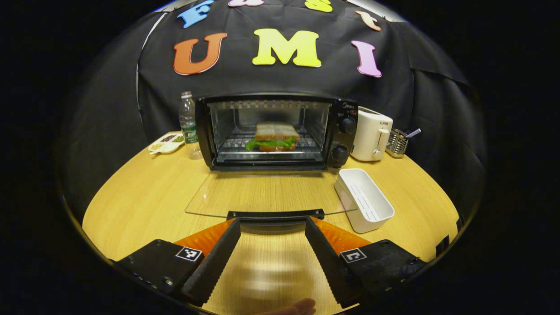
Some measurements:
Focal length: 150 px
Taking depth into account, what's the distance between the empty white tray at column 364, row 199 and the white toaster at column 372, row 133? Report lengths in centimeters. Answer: around 19.7 cm
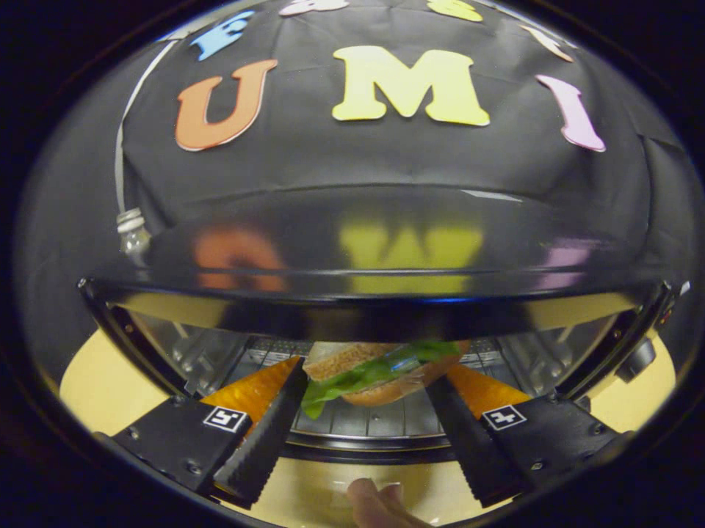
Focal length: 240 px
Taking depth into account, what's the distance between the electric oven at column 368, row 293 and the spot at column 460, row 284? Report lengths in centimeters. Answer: around 2.7 cm
